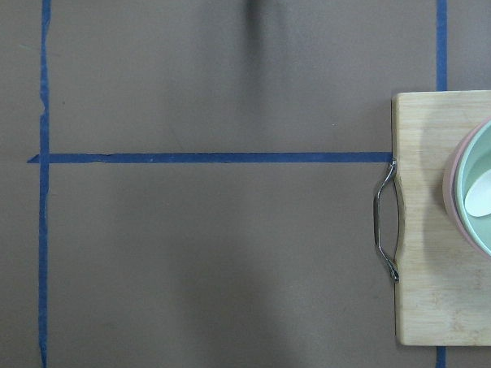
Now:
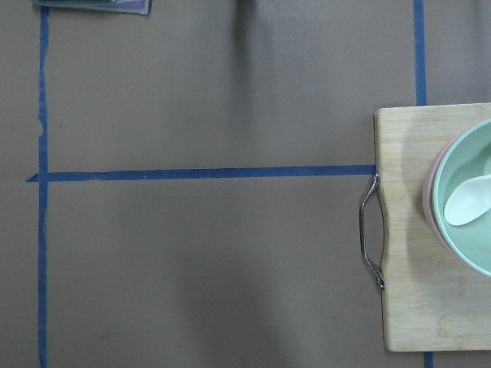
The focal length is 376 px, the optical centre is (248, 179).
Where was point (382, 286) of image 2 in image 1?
[396, 278]
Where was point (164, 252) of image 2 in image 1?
[169, 238]
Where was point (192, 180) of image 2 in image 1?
[199, 165]
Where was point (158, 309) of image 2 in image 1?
[163, 297]
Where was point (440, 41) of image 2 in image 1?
[463, 23]
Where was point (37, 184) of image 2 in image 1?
[38, 165]
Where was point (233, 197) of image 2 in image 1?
[242, 183]
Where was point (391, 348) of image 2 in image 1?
[403, 342]
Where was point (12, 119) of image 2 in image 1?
[12, 97]
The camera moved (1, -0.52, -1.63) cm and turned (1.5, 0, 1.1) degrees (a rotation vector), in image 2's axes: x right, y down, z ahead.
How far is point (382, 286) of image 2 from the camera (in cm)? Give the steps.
Match in image 1: (396, 278)
Lens distortion: small
With the camera's turn undone = (396, 278) rotated by (-1.5, 0, -1.1) degrees = (399, 286)
Parallax in x = 399 − 382 = 17 px
Pixels from centre = 399 − 248 = 151 px
Depth = (focal length × move right − pixels from centre × move ahead) / parallax = (376 × 1 − 151 × (-1.63)) / 17 = (376 − (-246.13)) / 17 = 622.13 / 17 = 36.6 cm
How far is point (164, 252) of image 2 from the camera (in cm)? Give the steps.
Match in image 1: (169, 238)
Lens distortion: small
With the camera's turn undone = (169, 238) rotated by (-1.5, 0, -1.1) degrees = (170, 250)
Parallax in x = 170 − 164 = 6 px, too small to triangulate
Depth ≈ 39.8 cm
